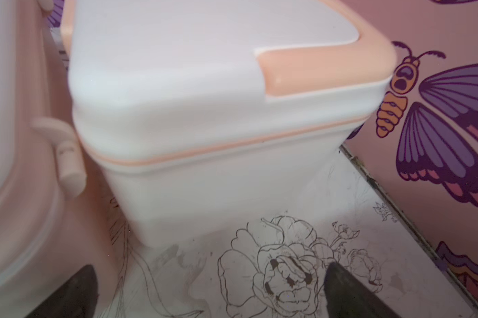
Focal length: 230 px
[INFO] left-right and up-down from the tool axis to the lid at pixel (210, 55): 1 mm left; 78 mm up
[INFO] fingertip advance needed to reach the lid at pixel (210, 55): 33 mm
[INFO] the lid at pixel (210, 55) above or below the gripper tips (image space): above
